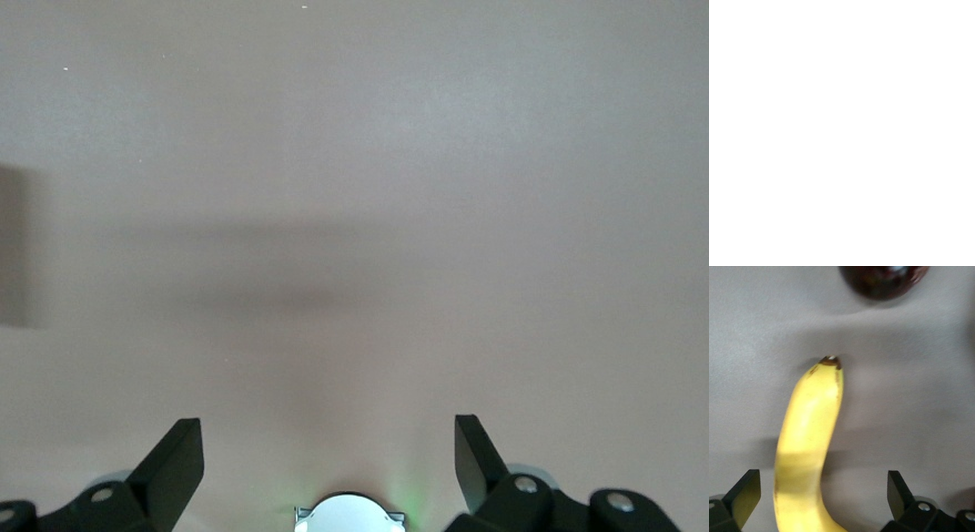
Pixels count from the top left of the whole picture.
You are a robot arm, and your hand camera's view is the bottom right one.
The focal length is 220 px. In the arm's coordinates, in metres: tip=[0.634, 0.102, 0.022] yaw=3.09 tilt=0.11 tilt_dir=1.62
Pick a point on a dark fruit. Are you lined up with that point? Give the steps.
Dark fruit: pixel (883, 278)
Going straight down, the gripper lands at: (825, 463)
Error right in the picture ≈ 0.037 m
Error up in the picture ≈ 0.135 m
Picture right, in the arm's axes = (cos(yaw), sin(yaw)) = (cos(3.09), sin(3.09)) = (-0.999, 0.052)
Picture up, in the arm's axes = (-sin(yaw), cos(yaw)) = (-0.052, -0.999)
Move = error right × picture right + error up × picture up = 0.037 × (-0.999, 0.052) + 0.135 × (-0.052, -0.999) = (-0.044, -0.133) m
Goal = tip + move = (0.634, 0.102) + (-0.044, -0.133) = (0.590, -0.031) m
Length of the move = √((-0.044)² + (-0.133)²) = 0.140 m
Lined up (within 0.02 m)? 0.140 ≥ 0.02, so no
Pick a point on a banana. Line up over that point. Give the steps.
Banana: pixel (810, 426)
Going straight down, the gripper lands at: (825, 463)
Error right in the picture ≈ -0.007 m
Error up in the picture ≈ 0.047 m
Picture right, in the arm's axes = (cos(yaw), sin(yaw)) = (cos(3.09), sin(3.09)) = (-0.999, 0.052)
Picture up, in the arm's axes = (-sin(yaw), cos(yaw)) = (-0.052, -0.999)
Move = error right × picture right + error up × picture up = -0.007 × (-0.999, 0.052) + 0.047 × (-0.052, -0.999) = (0.005, -0.047) m
Goal = tip + move = (0.634, 0.102) + (0.005, -0.047) = (0.639, 0.055) m
Length of the move = √(0.005² + (-0.047)²) = 0.047 m
Lined up already (within 0.02 m)? 0.047 ≥ 0.02, so no
